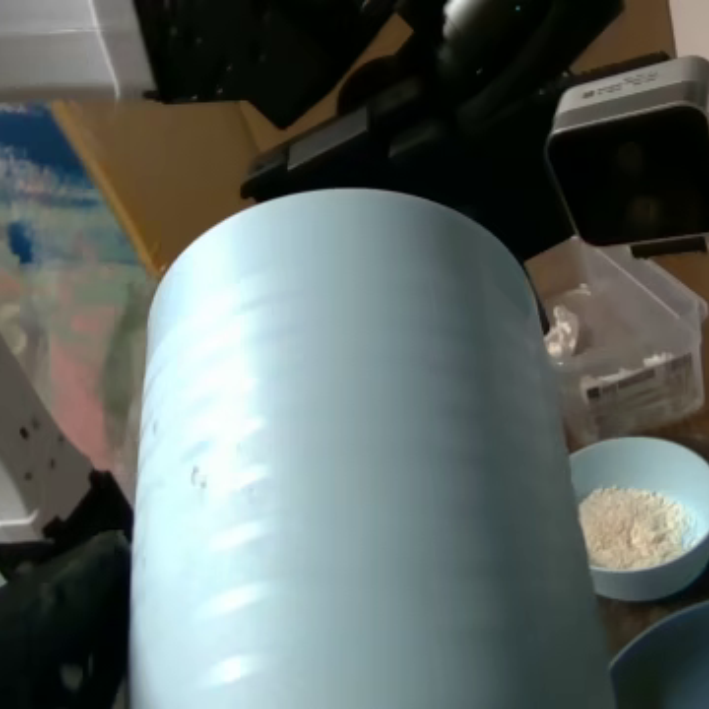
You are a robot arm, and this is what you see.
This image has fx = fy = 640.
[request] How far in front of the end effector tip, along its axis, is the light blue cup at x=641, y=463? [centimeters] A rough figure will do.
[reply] About 32 cm.
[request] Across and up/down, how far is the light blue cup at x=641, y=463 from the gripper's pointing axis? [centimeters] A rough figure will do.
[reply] Right: 16 cm, down: 20 cm.
